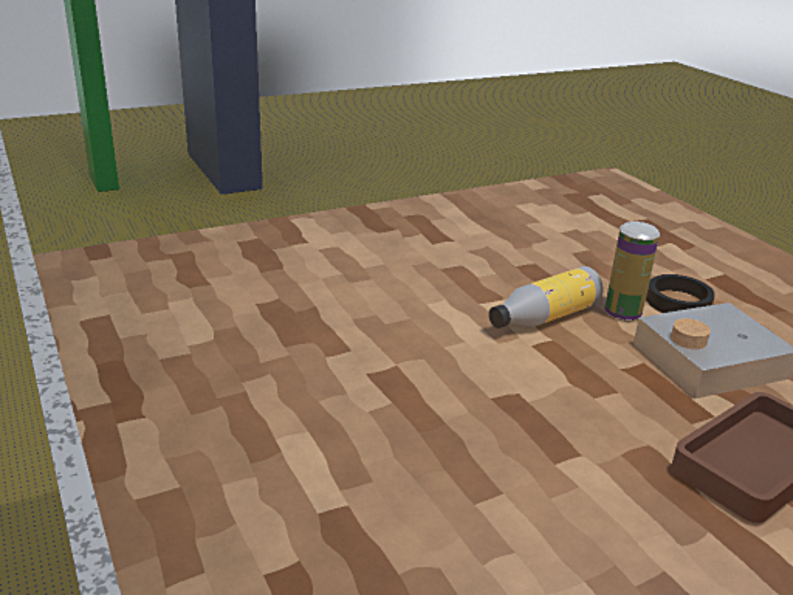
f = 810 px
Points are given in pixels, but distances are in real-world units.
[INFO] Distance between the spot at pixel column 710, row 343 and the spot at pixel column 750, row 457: 184 mm
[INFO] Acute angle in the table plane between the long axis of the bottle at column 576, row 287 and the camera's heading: 53°
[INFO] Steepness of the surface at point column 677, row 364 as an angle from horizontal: 90°
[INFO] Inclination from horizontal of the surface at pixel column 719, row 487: 89°
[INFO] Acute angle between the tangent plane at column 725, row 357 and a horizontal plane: 2°
